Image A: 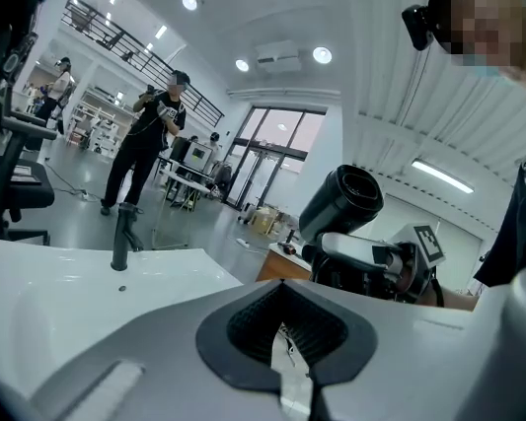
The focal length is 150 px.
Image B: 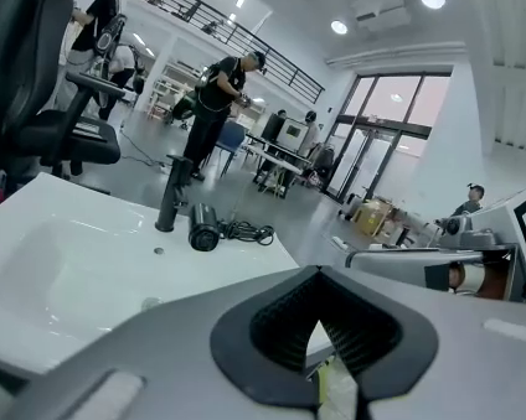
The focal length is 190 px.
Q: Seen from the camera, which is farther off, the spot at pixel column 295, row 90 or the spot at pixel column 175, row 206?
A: spot at pixel column 295, row 90
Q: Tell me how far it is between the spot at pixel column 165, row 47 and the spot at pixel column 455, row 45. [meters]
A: 6.76
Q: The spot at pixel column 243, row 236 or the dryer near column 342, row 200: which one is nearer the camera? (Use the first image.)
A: dryer near column 342, row 200
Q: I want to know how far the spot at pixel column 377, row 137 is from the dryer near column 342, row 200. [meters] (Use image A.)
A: 2.83
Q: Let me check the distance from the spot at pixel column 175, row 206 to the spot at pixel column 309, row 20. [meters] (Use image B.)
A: 6.20
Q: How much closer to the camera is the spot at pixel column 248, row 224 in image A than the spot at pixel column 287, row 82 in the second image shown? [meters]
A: 1.14
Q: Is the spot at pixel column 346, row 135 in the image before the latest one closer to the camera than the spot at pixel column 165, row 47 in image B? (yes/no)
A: Yes.
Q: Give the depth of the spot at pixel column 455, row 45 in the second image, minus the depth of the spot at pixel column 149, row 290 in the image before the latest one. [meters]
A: 1.24
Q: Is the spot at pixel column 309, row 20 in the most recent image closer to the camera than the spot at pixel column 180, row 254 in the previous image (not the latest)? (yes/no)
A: No.
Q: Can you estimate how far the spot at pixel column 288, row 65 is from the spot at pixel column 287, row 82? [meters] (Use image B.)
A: 0.54
